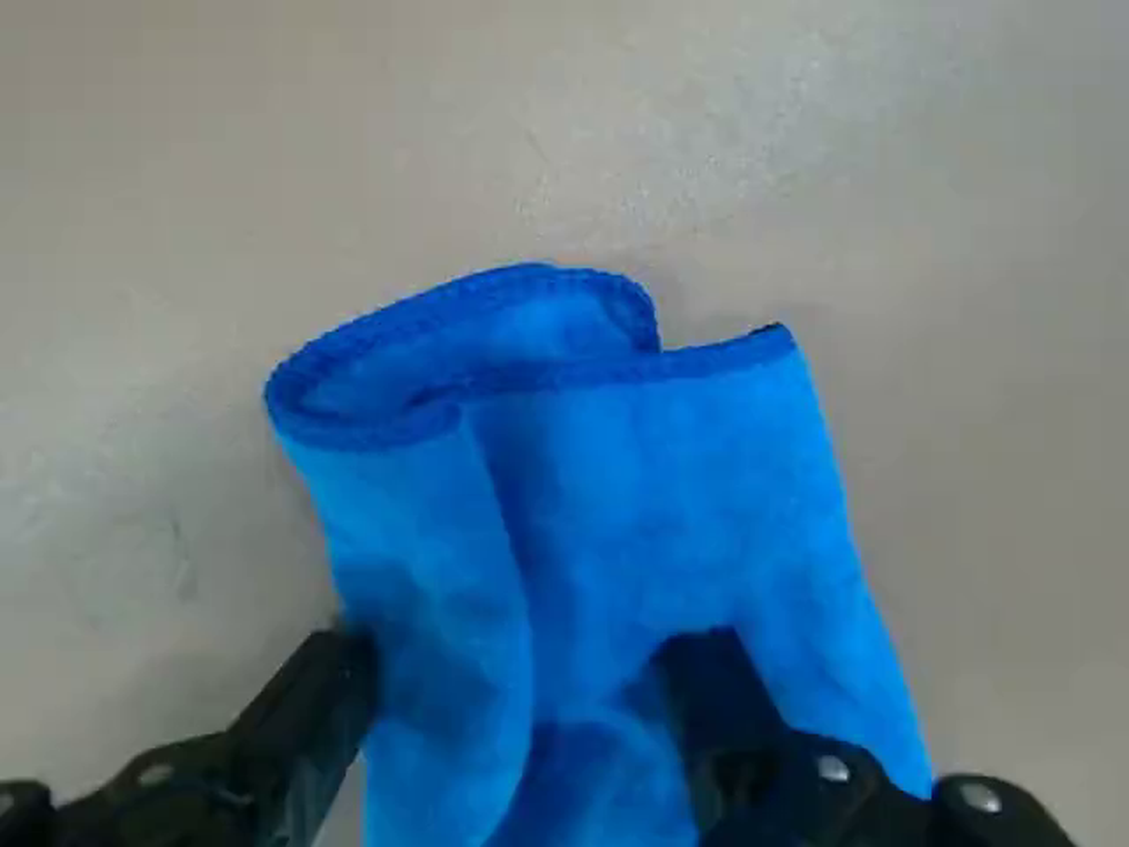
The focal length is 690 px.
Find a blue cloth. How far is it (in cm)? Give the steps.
Pixel: (551, 494)
Edge pixels: (348, 615), (842, 501)
Span in the image = √((842 - 348)² + (615 - 501)²) = 507 px
Actual span ≈ 10.2 cm
Distance from the camera = focal length × actual span / span in the image = 690 × 10.2 / 507 = 13.9 cm
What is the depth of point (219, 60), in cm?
13.7
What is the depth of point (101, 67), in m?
0.136
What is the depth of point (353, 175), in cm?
14.2
